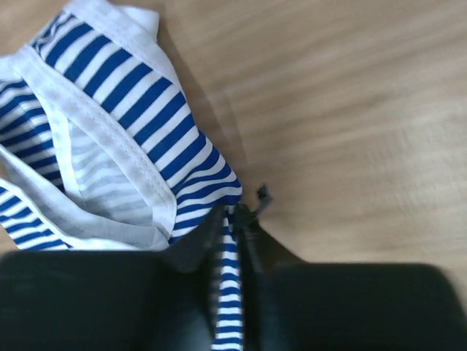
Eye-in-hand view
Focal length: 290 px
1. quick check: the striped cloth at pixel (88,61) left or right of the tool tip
left
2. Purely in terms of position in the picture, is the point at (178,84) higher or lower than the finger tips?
higher
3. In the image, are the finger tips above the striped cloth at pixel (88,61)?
no
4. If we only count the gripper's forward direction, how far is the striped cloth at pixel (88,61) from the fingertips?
about 3.4 centimeters
